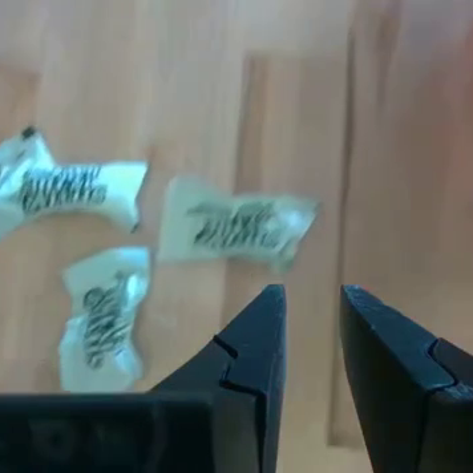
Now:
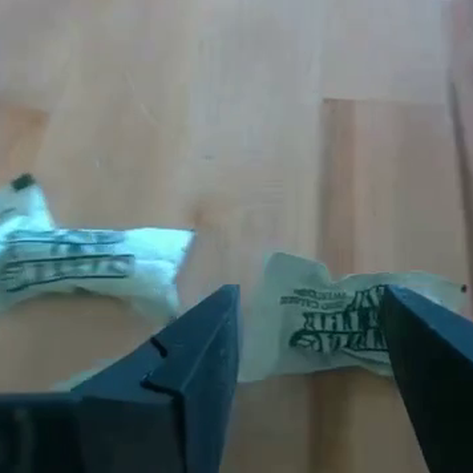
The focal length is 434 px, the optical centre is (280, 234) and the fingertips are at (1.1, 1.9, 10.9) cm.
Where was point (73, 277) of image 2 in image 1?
[69, 202]
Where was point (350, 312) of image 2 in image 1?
[236, 220]
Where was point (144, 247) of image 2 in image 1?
[114, 179]
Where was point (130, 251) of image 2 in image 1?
[105, 182]
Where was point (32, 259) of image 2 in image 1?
[41, 192]
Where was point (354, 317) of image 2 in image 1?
[239, 223]
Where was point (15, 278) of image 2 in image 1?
[32, 204]
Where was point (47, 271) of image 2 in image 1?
[51, 199]
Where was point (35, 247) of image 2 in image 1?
[41, 184]
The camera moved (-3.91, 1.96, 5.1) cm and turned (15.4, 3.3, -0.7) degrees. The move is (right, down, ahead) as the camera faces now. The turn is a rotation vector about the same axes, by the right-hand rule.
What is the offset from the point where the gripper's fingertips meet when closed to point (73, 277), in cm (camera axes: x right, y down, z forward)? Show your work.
Same point in image 1: (69, 202)
Lens distortion: small
With the camera's turn undone = (69, 202) rotated by (-15.4, -3.3, 0.7) degrees = (33, 318)
Parallax in y = 318 − 277 = 41 px
Pixels from centre = 318 − 234 = 84 px
Depth = (focal length × move down − pixels from centre × move ahead) ÷ parallax = (434 × 1.96 − 84 × 5.1) ÷ 41 = (850.64 − 428.4) ÷ 41 = 422.24 ÷ 41 = 10.3 cm
Right of the camera = (x − centre x) × depth ÷ focal length = (73 − 280) × 10.3 ÷ 434 = -4.9 cm
Down from the camera = (y − centre y) × depth ÷ focal length = (277 − 234) × 10.3 ÷ 434 = 1.0 cm
From the fingertips = (right, down, depth) − fingertips = (-4.9, 1.0, 10.3) − (1.1, 1.9, 10.9) = (-6.0, -0.9, -0.6) cm
Between the fingers? no
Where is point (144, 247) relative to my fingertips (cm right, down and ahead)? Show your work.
Same point in image 1: (114, 179)
Lens distortion: small
With the camera's turn undone = (114, 179) rotated by (-15.4, -3.3, 0.7) degrees = (84, 294)
Parallax in x = 84 − 144 = -60 px
Pixels from centre = 84 − 280 = -196 px
Depth = (focal length × move right − pixels from centre × move ahead) ÷ parallax = (434 × (-3.91) − (-196) × 5.1) ÷ (-60) = (-1696.94 − (-999.6)) ÷ (-60) = -697.34 ÷ (-60) = 11.6 cm
Right of the camera = (x − centre x) × depth ÷ focal length = (144 − 280) × 11.6 ÷ 434 = -3.6 cm
Down from the camera = (y − centre y) × depth ÷ focal length = (247 − 234) × 11.6 ÷ 434 = 0.3 cm
From the fingertips = (right, down, depth) − fingertips = (-3.6, 0.3, 11.6) − (1.1, 1.9, 10.9) = (-4.7, -1.6, 0.7) cm
Between the fingers? maybe
